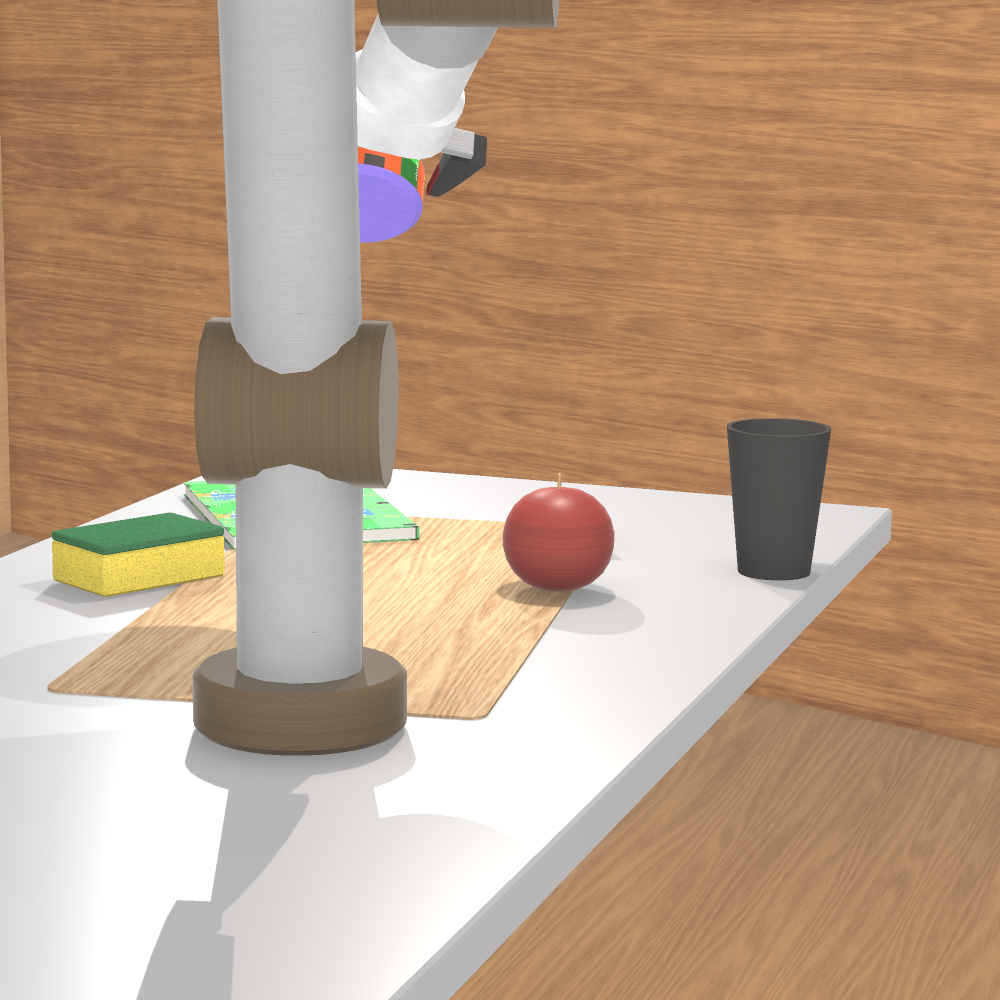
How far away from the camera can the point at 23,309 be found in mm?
5688

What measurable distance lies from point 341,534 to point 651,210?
126.55 inches

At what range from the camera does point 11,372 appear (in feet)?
18.847

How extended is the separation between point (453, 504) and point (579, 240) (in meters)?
2.642

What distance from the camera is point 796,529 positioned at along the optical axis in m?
1.848

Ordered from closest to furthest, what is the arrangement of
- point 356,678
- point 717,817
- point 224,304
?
point 356,678
point 717,817
point 224,304

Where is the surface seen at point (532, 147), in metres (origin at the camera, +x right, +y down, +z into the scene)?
(0.059, -0.640, 4.733)

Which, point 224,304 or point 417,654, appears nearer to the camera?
point 417,654

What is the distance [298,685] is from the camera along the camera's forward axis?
143.9 cm

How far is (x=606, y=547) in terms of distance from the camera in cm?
178.9

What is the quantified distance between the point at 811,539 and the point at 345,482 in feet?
1.737

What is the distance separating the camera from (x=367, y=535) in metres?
1.954

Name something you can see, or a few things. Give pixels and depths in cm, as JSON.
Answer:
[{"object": "cup", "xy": [776, 494], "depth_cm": 183.8}]

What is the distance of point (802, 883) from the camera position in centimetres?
366.1

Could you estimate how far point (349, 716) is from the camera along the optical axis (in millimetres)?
1429

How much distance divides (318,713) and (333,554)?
3.46 inches

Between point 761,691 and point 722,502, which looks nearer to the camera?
point 722,502

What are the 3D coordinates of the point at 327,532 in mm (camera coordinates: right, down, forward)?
(-95, 18, 1431)
